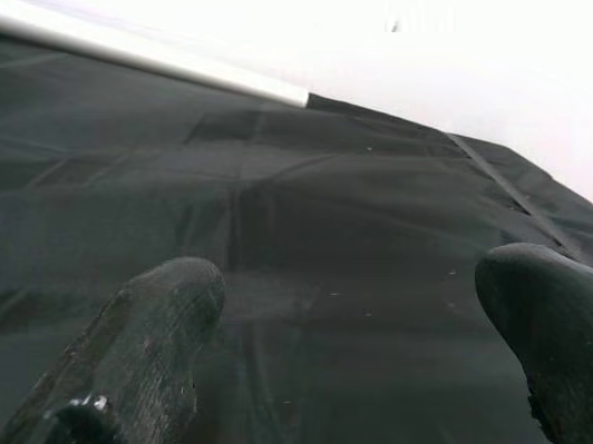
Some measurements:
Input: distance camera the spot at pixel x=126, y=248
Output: 20.8 centimetres
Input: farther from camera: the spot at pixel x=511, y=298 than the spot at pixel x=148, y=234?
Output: no
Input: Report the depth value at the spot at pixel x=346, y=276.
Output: 23.7 centimetres
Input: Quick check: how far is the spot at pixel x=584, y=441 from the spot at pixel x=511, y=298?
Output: 2.7 centimetres
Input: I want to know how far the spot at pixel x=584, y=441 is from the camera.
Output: 6.6 centimetres
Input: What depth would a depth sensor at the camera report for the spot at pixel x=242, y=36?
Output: 55.2 centimetres
